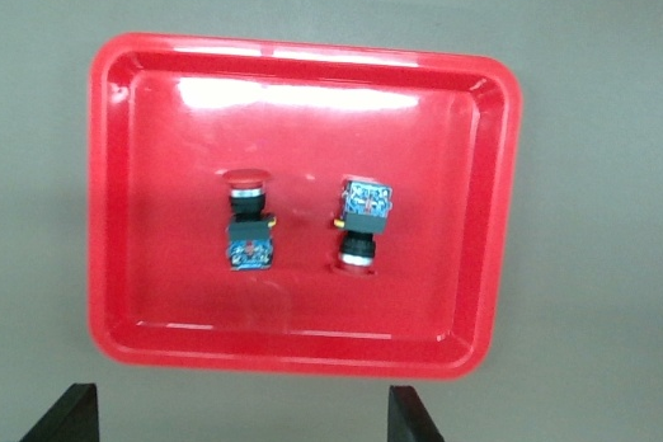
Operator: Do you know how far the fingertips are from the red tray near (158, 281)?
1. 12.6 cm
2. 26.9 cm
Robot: 2.
